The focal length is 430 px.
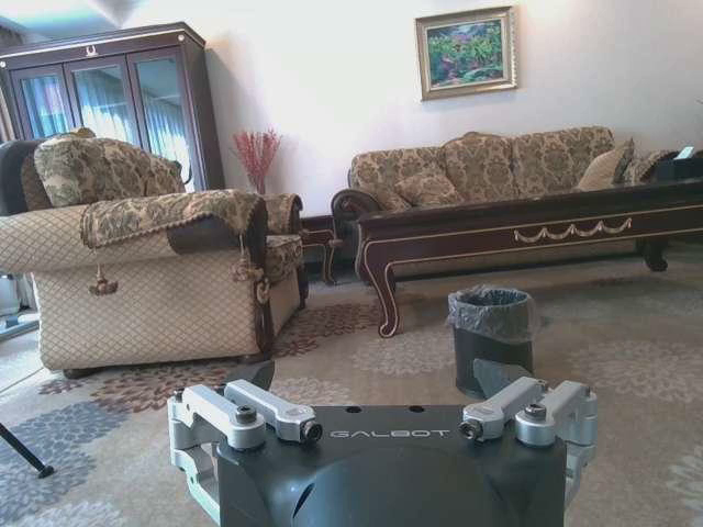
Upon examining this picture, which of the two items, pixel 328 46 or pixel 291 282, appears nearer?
pixel 291 282

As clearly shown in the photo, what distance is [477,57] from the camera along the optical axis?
11.570 feet

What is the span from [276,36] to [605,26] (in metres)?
2.67

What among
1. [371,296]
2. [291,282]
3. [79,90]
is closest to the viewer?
[291,282]

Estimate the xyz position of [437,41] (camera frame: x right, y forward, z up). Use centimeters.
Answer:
(69.1, 352.4, 186.9)

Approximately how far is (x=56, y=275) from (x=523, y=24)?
3701 mm

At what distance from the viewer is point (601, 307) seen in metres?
1.85

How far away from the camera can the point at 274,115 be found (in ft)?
12.17

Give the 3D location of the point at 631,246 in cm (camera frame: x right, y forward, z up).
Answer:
(174.8, 270.4, 14.3)

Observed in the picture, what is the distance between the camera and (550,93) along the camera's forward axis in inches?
139.52

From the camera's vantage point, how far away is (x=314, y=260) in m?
3.71

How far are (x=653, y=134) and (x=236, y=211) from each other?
365.2cm

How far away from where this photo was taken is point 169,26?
10.496ft

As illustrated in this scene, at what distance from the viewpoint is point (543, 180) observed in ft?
10.83

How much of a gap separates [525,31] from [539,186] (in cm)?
133.5

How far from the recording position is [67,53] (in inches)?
129.81

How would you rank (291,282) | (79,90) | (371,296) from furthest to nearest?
(79,90), (371,296), (291,282)

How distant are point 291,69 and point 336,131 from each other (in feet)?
2.08

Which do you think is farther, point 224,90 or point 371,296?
point 224,90

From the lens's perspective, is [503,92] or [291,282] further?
[503,92]

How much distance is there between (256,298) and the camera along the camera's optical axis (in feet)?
5.34

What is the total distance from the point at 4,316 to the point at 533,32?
4816 mm

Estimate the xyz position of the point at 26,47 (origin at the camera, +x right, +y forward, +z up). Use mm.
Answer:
(-2509, 3307, 1704)
